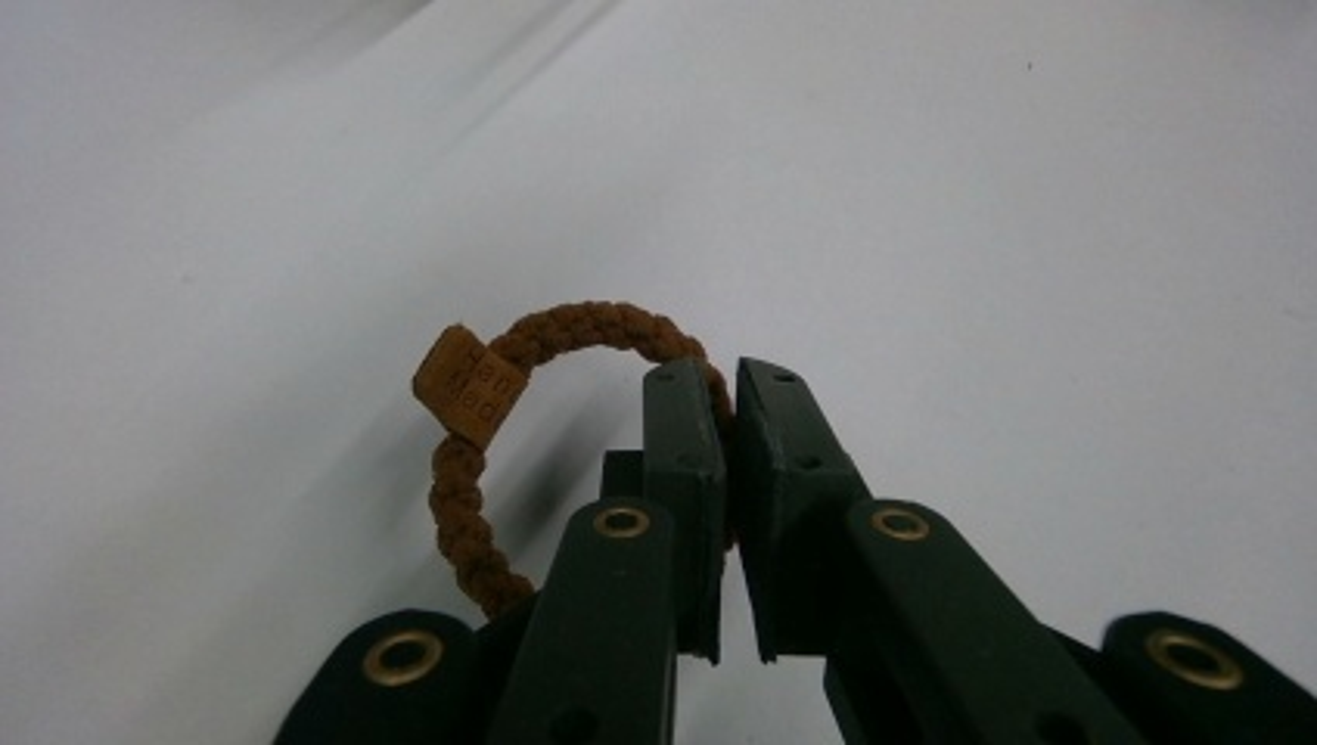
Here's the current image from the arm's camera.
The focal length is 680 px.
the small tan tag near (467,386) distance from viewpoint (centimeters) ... 9.5
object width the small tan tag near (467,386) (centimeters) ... 1.4
